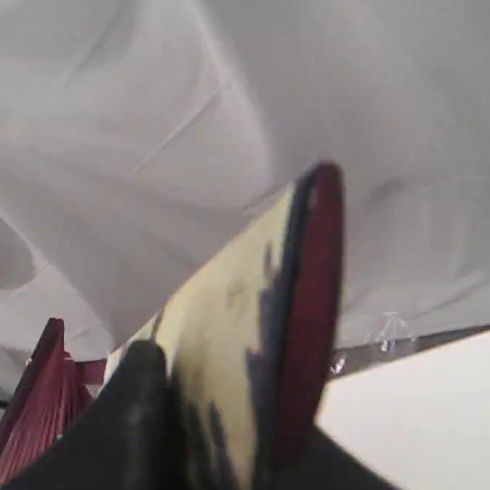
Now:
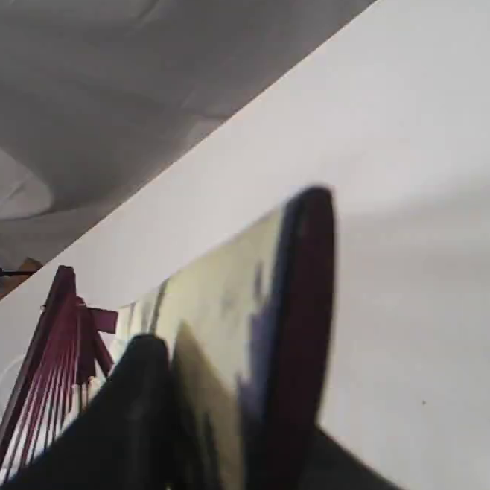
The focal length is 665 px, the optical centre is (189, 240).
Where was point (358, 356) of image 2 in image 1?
out of view
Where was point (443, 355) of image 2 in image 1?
out of view
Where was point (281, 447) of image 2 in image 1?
on the gripper
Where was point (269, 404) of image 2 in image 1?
on the gripper
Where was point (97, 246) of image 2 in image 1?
hidden
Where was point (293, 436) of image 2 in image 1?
on the gripper
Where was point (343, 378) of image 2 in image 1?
out of view
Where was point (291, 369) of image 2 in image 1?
on the gripper
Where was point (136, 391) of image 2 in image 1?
on the gripper
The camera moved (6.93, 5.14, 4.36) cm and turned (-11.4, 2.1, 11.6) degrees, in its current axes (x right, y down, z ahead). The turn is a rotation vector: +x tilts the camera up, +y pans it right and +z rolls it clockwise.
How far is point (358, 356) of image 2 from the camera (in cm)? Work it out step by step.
Same point in image 1: out of view, so can't triangulate
Depth ~ 35.9 cm
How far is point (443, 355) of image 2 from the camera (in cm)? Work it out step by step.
Same point in image 1: out of view, so can't triangulate
Depth ~ 31.6 cm
